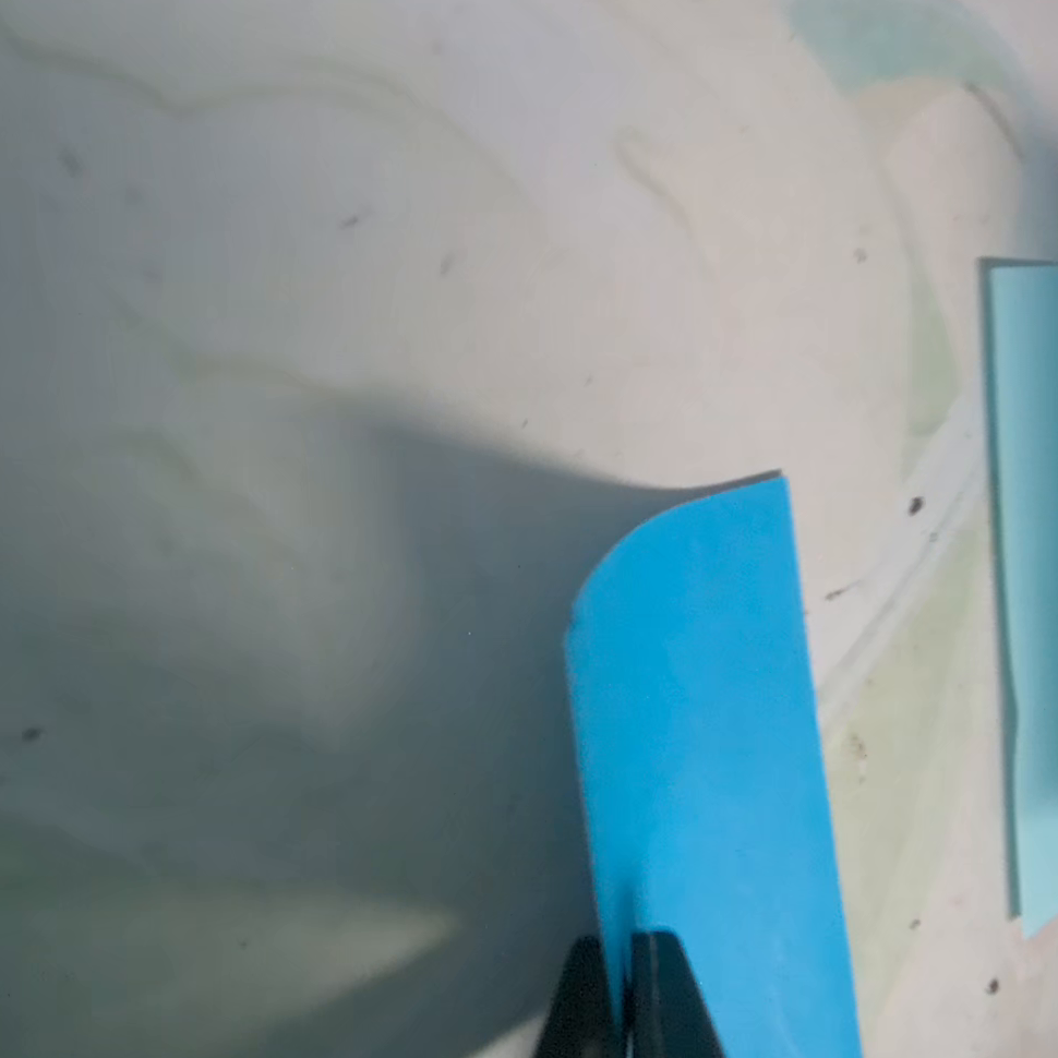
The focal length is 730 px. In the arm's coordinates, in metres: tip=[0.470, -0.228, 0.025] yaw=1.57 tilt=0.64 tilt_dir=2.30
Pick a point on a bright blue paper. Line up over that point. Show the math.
Bright blue paper: at (701, 735)
Where the gripper would land: (627, 945)
Offset right in the image ≈ 0.011 m
Offset up in the image ≈ 0.024 m
Image right, in the arm's axes = (cos(yaw), sin(yaw)) = (cos(1.57), sin(1.57)) = (0.001, 1.000)
Image up, in the arm's axes = (-sin(yaw), cos(yaw)) = (-1.000, 0.001)
Move = offset right · image right + offset up · image up = 0.011 · (0.001, 1.000) + 0.024 · (-1.000, 0.001) = (-0.024, 0.011) m
Goal = tip + move = (0.470, -0.228) + (-0.024, 0.011) = (0.446, -0.217) m
Length of the move = √((-0.024)² + 0.011²) = 0.026 m
Already lined up (within 0.02 m)? 0.026 ≥ 0.02, so no
